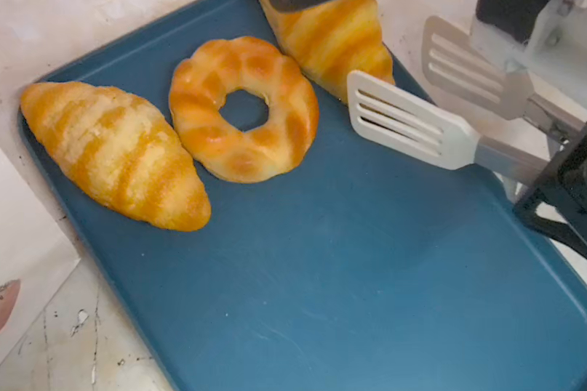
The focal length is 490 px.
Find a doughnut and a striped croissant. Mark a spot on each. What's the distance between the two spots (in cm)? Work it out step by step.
Doughnut: pixel (243, 63), depth ≈ 34.7 cm
Striped croissant: pixel (107, 136), depth ≈ 28.4 cm
Gap in the image plane ≈ 9.3 cm
Depth gap = 34.7 − 28.4 = 6.3 cm
Distance = √(gap in the image plane² + depth gap²) = √(9.3² + 6.3²) = 11.2 cm
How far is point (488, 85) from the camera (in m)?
0.329
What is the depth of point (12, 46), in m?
0.353
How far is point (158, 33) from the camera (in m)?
0.370
